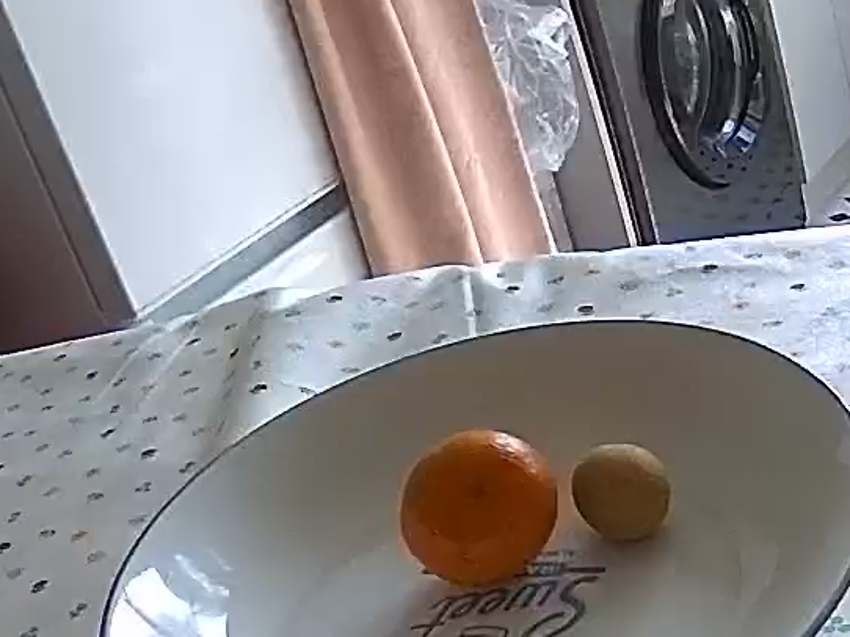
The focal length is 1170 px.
Which object, the small yellow fruit at (618, 488) or the large orange at (479, 510), has the smaller real-world dimensions?
Answer:
the small yellow fruit
For the large orange at (479, 510), the stationary target, which direction must the small yellow fruit at (618, 488) be moved horizontally in the image?
Answer:
left
